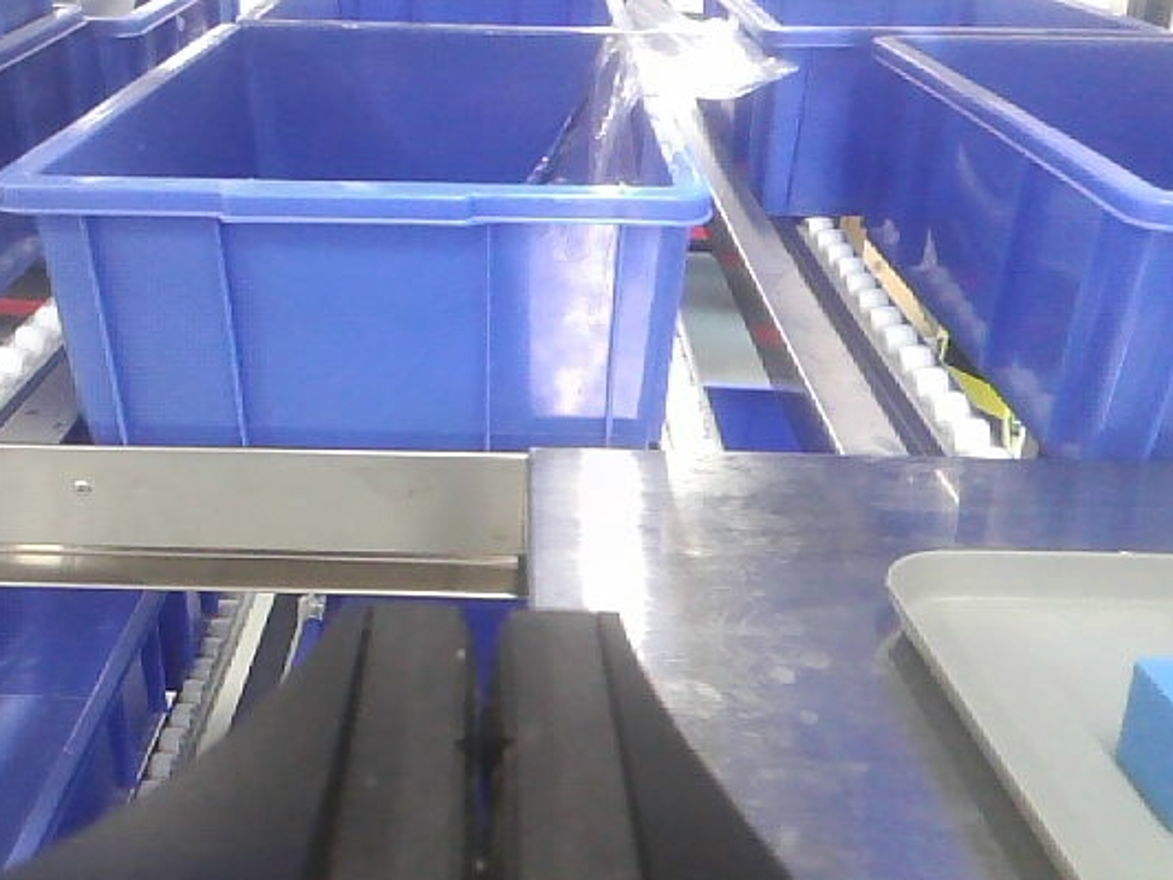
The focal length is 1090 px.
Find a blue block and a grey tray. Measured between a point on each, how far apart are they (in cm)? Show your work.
Blue block: at (1152, 753), depth ≈ 31.2 cm
Grey tray: at (1035, 638), depth ≈ 39.3 cm
Gap across the image ≈ 1.9 cm
Depth gap = 39.3 − 31.2 = 8.1 cm
Distance = √(gap across the image² + depth gap²) = √(1.9² + 8.1²) = 8.3 cm
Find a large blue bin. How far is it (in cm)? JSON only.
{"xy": [1028, 186], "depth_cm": 65.6}
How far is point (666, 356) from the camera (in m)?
0.583
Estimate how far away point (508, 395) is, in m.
0.579
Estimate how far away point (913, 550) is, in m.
0.458
